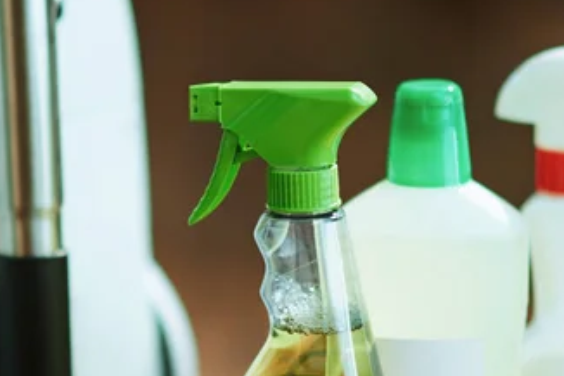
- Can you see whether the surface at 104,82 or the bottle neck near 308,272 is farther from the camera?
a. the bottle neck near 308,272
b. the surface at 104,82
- b
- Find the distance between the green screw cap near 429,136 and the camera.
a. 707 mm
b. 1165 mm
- b
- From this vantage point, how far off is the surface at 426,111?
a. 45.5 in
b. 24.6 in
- a
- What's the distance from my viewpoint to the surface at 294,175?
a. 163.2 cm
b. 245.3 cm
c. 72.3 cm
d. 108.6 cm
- d
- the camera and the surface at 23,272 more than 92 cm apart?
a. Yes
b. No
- a
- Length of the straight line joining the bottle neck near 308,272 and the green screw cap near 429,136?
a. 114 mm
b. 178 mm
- a
